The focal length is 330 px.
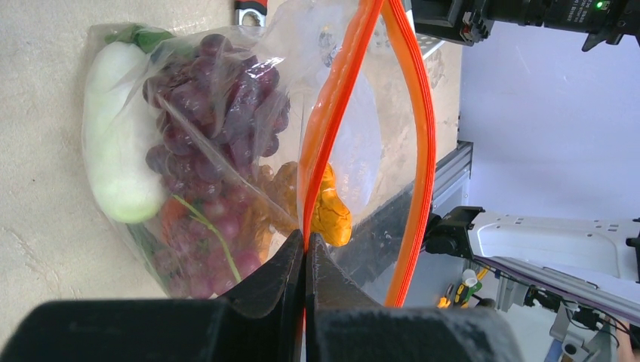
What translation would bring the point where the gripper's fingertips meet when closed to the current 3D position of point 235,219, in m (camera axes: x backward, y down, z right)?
(-0.058, -0.001, -0.049)

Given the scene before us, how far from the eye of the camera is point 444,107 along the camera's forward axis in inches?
26.06

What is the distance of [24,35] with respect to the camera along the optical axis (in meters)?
0.22

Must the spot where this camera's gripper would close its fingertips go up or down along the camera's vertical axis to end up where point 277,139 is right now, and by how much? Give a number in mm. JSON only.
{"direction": "up", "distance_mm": 51}

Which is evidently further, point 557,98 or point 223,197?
point 557,98

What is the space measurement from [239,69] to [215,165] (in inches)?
2.46

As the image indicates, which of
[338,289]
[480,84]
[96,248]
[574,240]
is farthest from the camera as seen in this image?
[480,84]

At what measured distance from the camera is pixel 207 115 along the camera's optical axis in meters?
0.20

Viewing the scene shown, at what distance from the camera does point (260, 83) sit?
206 mm

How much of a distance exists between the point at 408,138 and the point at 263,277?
1.756ft

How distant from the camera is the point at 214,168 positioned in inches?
8.14

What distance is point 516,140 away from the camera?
708 millimetres

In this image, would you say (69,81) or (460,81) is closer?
(69,81)

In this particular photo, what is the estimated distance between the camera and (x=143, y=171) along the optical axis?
230 millimetres

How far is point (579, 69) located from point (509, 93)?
0.12 metres

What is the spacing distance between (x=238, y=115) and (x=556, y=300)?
922 mm

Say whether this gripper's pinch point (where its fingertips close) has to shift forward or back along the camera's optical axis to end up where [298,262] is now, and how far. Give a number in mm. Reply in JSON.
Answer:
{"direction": "back", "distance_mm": 44}

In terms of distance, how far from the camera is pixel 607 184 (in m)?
0.62

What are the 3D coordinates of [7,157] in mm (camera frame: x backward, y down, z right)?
(-227, -18, -223)

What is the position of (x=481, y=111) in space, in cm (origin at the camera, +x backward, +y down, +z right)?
(-73.6, -16.2, 35.8)

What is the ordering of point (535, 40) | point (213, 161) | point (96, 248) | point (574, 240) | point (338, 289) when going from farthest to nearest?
point (535, 40) > point (574, 240) > point (96, 248) > point (213, 161) > point (338, 289)

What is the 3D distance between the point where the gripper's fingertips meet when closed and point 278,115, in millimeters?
92

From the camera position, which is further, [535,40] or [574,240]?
[535,40]

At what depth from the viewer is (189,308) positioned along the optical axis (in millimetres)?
33

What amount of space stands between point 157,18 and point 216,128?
0.469ft

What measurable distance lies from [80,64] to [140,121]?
0.07 m

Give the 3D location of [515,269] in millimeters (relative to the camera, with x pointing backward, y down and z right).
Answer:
(-852, 230, 505)
